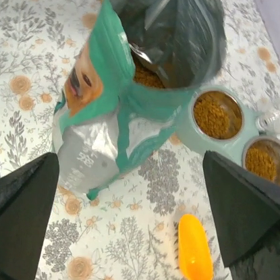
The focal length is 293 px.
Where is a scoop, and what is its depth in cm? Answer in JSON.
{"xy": [194, 249], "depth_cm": 52.9}
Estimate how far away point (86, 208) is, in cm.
53.2
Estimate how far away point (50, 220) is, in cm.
51.0
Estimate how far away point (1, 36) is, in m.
0.59
